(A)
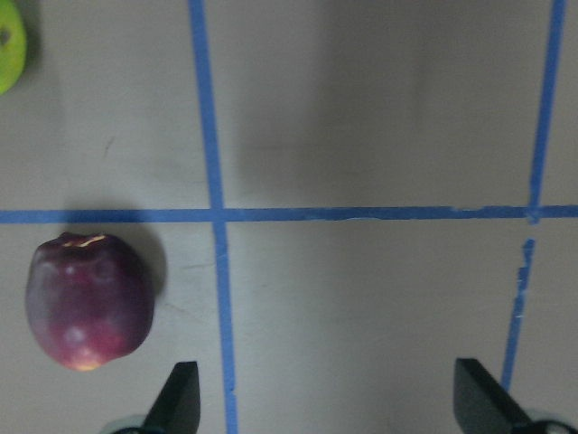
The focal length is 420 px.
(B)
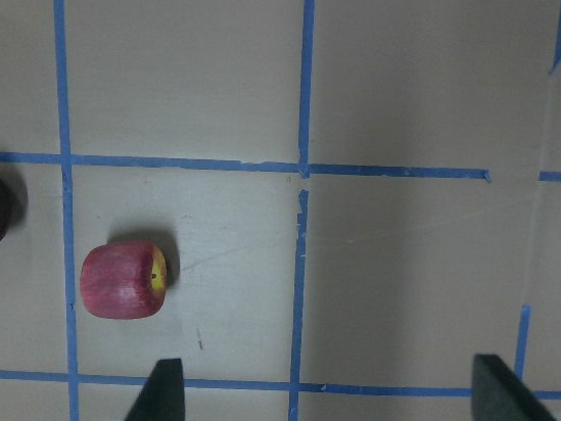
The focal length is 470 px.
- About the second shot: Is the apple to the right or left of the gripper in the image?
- left
